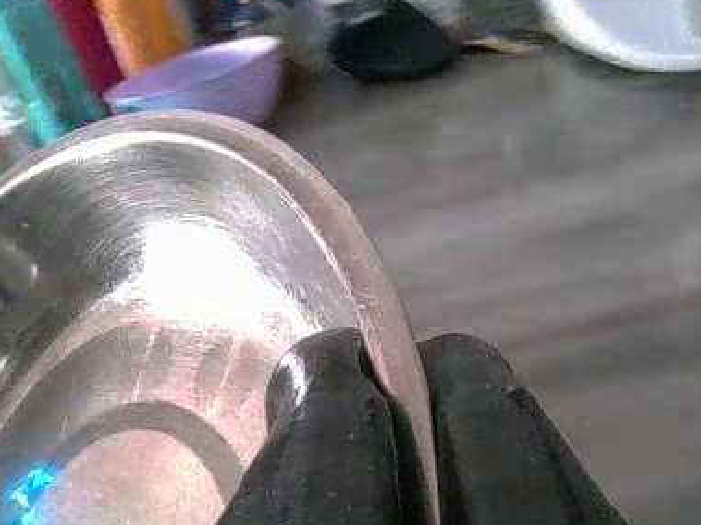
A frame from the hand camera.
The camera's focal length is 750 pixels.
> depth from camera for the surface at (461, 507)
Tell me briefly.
Approximately 6.5 centimeters.
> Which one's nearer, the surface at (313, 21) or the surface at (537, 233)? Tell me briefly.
The nearer one is the surface at (537, 233).
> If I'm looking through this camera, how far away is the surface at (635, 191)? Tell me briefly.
That's 31.8 centimeters.
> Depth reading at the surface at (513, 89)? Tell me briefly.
Around 47.1 centimeters.
